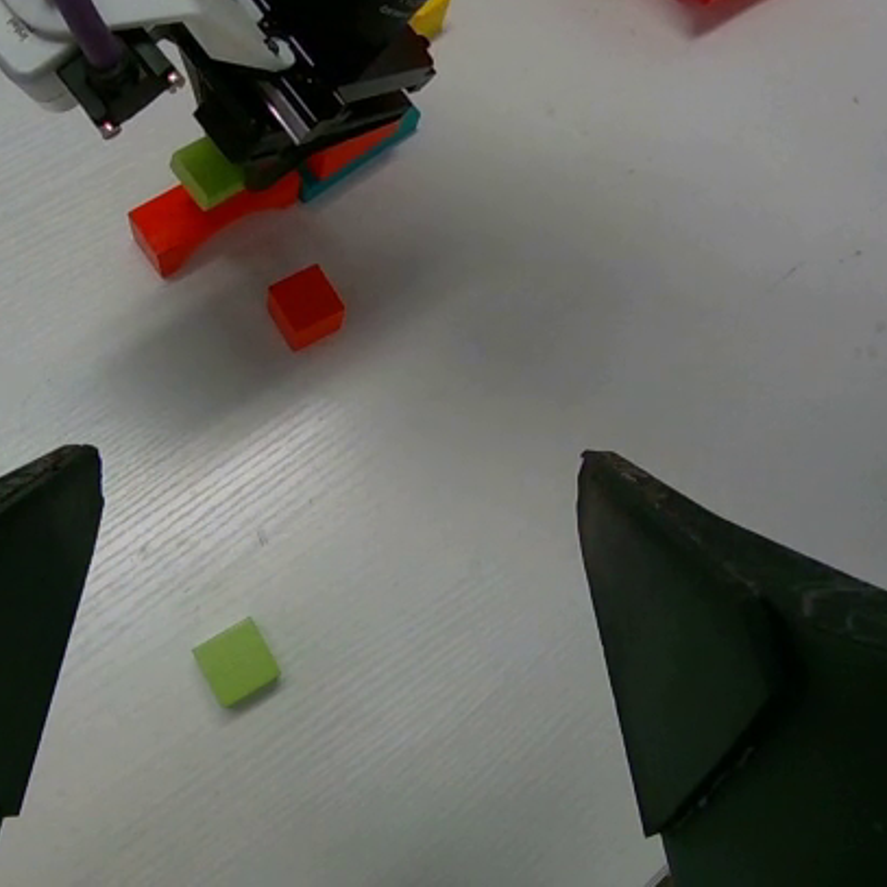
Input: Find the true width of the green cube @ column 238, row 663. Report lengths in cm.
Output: About 2.6 centimetres
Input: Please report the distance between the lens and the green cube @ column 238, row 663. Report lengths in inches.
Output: About 13.0 inches
